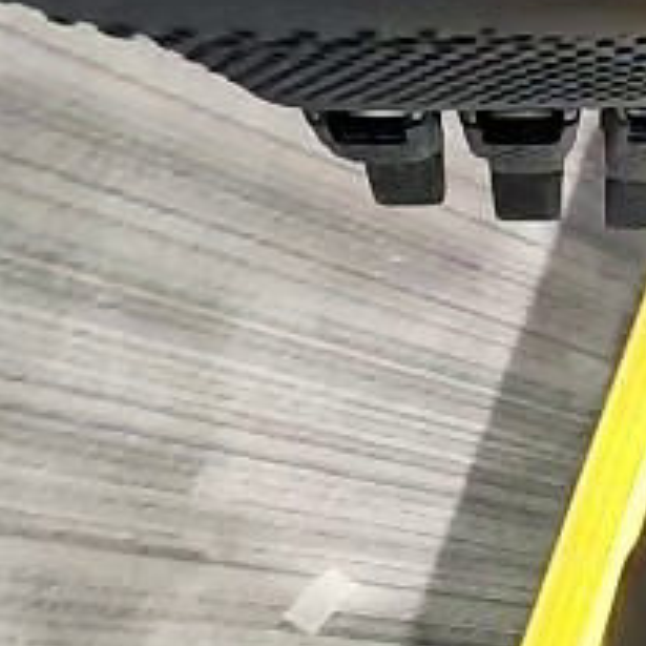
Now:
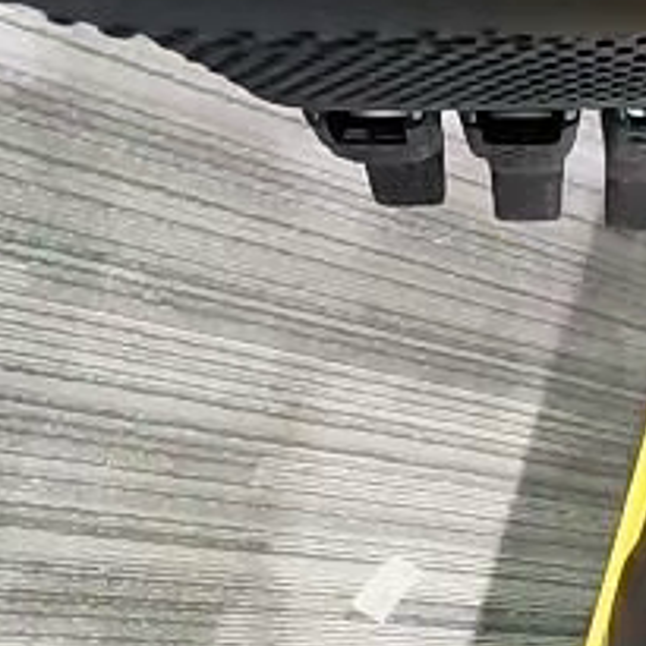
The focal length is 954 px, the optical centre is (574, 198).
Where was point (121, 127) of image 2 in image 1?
[83, 129]
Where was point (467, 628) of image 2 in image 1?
[398, 643]
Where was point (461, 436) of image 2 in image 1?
[406, 452]
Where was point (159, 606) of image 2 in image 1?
[89, 611]
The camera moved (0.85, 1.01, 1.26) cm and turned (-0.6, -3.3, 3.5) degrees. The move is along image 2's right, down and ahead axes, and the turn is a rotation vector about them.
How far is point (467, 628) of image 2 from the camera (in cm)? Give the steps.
In image 1: (398, 643)
Lens distortion: small
With the camera's turn undone = (398, 643) rotated by (0.6, 3.3, -3.5) degrees = (482, 635)
Parallax in x = 482 - 467 = 15 px
Pixels from centre = 482 - 574 = -92 px
Depth = (focal length * move right - pixels from centre * move ahead) / parallax = (954 * 0.85 - (-92) * 1.26) / 15 = (810.9 - (-115.92)) / 15 = 926.82 / 15 = 61.8 cm
